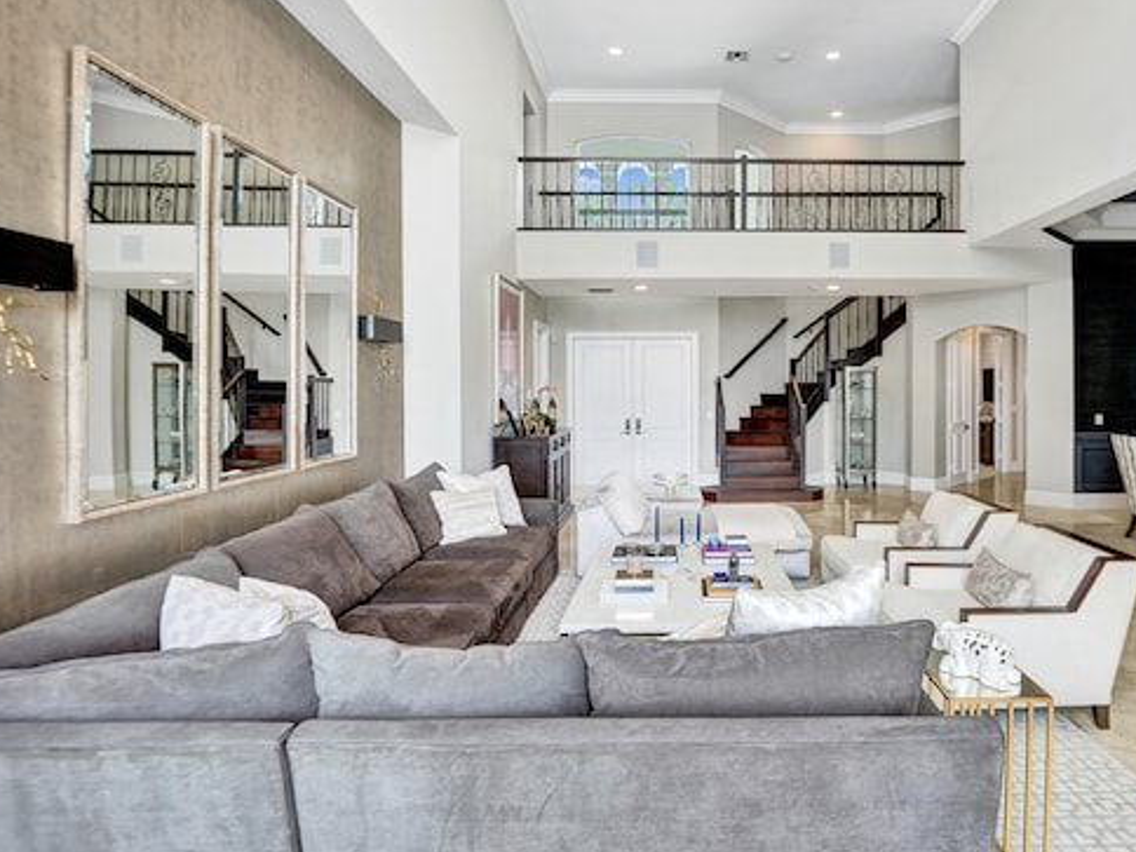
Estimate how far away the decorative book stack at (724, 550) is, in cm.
448.8
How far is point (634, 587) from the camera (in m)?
3.900
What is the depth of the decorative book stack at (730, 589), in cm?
391.6
